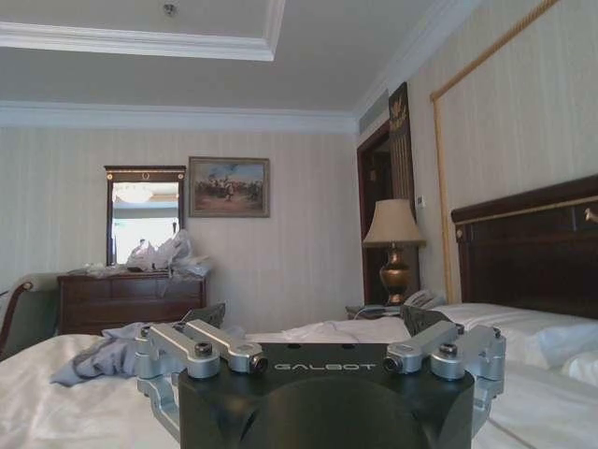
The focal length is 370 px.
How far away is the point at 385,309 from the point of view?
2.353 meters

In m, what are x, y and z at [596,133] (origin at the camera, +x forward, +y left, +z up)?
(1.337, -1.118, 0.347)

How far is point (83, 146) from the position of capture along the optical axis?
3.517m

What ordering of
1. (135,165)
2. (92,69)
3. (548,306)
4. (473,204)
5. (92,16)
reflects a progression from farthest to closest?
(135,165) → (92,69) → (92,16) → (473,204) → (548,306)

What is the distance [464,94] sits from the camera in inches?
82.95

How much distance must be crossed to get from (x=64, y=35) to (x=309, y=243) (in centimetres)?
266.1

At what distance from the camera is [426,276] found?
255.7 cm

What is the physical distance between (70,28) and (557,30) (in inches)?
115.33

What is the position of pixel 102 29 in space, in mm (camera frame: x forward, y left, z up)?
(2596, 1375, 1417)

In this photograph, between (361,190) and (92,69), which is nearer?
(92,69)

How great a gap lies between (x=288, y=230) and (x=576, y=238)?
2651mm

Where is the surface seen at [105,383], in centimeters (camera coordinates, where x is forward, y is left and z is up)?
(99.2, 51.7, -43.0)

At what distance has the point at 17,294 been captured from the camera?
8.635 feet

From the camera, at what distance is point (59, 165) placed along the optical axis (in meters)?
3.461

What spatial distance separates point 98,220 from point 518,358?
3.501 m

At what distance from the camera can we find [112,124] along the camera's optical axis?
3.581 metres

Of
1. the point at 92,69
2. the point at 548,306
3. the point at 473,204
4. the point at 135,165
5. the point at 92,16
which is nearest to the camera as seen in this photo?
the point at 548,306

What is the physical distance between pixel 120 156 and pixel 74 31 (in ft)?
4.021

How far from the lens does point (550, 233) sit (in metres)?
1.479

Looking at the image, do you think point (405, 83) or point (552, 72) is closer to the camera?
point (552, 72)

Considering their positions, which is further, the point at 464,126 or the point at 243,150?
the point at 243,150

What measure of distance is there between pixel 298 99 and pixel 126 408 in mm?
3316

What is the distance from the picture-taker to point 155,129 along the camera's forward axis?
365.0 centimetres
